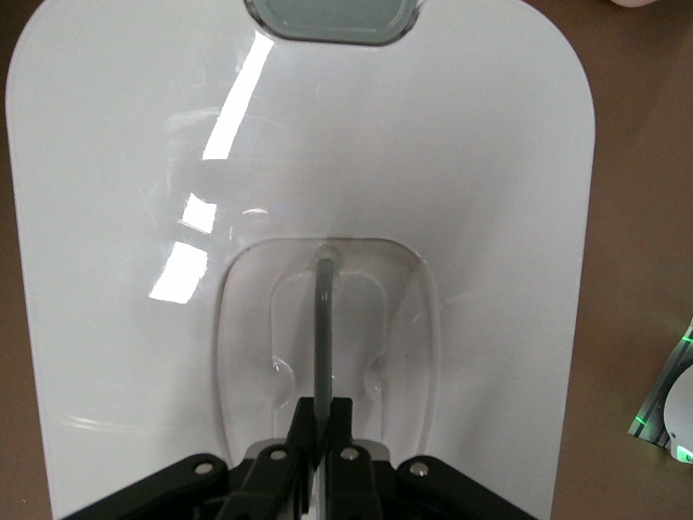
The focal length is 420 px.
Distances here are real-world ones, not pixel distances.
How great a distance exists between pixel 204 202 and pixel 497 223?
13.1 cm

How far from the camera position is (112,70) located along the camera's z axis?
6.23 inches

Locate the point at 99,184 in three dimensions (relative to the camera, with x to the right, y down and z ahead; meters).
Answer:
(-0.103, -0.033, 0.170)

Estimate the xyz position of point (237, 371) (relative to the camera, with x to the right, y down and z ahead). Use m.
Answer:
(-0.053, 0.050, 0.197)

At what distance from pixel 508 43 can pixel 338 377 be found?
0.535 feet

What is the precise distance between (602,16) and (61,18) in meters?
0.522

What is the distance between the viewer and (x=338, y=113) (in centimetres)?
17.8

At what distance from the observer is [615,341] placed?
0.552 m

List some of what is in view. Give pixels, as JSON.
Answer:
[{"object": "clear recessed handle", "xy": [360, 325]}]

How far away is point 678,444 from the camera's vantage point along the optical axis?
0.586 metres

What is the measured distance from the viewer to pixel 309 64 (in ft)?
0.559

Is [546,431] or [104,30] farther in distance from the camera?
[546,431]

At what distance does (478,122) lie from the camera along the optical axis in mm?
180

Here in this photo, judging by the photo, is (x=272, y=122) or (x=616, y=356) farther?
(x=616, y=356)

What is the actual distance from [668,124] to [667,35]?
0.097 m

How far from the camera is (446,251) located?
196 millimetres

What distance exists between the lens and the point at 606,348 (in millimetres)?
551

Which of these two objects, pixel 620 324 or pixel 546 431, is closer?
pixel 546 431
